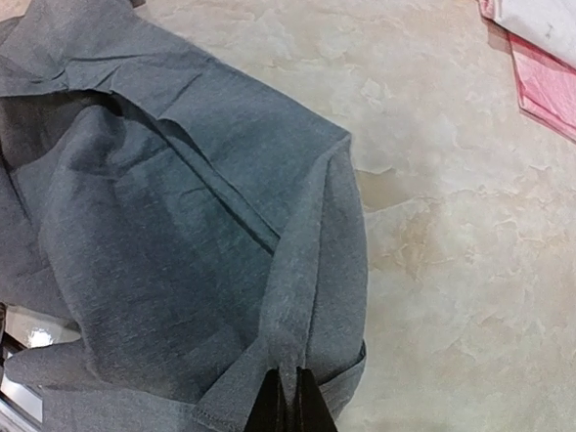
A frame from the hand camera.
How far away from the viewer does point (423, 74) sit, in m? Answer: Roughly 0.236 m.
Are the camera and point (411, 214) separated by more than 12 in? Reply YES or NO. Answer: NO
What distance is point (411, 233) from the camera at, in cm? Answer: I'd estimate 20.6 cm.
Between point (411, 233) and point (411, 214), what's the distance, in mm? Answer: Close to 12 mm.
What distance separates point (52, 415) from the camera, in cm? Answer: 16.8 cm from the camera.
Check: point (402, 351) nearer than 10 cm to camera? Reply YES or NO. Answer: NO
